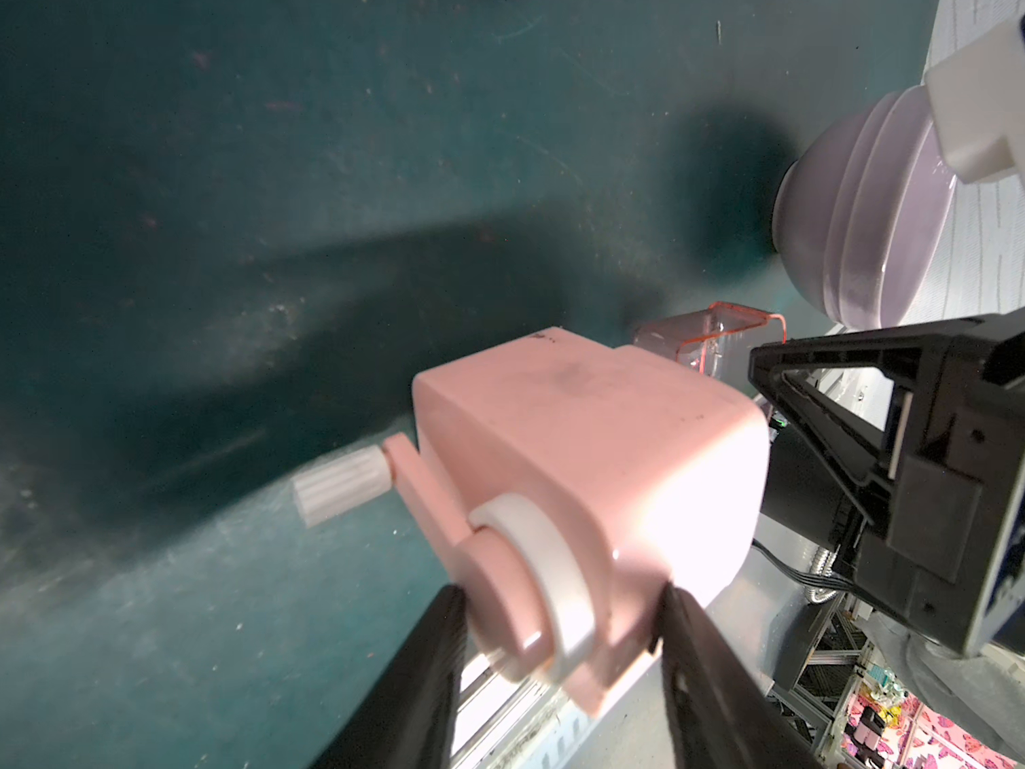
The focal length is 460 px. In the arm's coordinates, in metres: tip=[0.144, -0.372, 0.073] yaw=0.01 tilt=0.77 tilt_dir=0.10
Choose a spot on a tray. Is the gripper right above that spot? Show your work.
Tray: pixel (708, 333)
Going straight down, the gripper lands at: (564, 617)
Gap right in the picture ≈ 0.115 m
Gap up in the picture ≈ 0.020 m
Picture right, in the arm's axes = (cos(yaw), sin(yaw)) = (cos(0.01), sin(0.01)) = (1.000, 0.010)
Picture up, in the arm's axes = (-sin(yaw), cos(yaw)) = (-0.010, 1.000)
Move = gap right * picture right + gap up * picture up = 0.115 * (1.000, 0.010) + 0.020 * (-0.010, 1.000) = (0.115, 0.021) m
Target = tip + move = (0.144, -0.372) + (0.115, 0.021) = (0.259, -0.351) m
Distance to move = sqrt(0.115^2 + 0.021^2) = 0.117 m
Lined up (within 0.02 m)? 0.117 >= 0.02, so no
